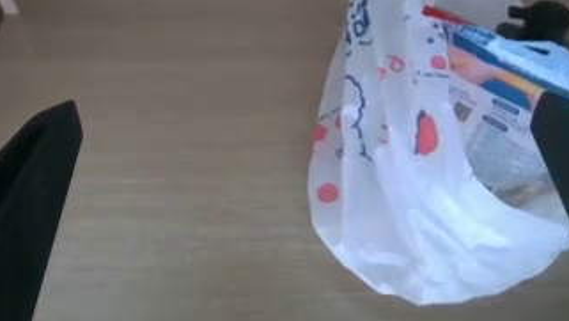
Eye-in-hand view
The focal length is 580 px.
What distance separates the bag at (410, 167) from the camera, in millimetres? Approximately 405 millimetres.
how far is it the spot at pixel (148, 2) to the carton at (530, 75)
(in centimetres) Close to 38.4 centimetres.
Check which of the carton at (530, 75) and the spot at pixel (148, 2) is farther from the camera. The spot at pixel (148, 2) lies farther out.
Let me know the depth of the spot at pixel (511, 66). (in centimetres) Its depth is about 41.0 centimetres.
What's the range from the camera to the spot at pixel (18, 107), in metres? Somewhere near 0.526 metres.
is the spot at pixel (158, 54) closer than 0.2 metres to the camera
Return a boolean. False
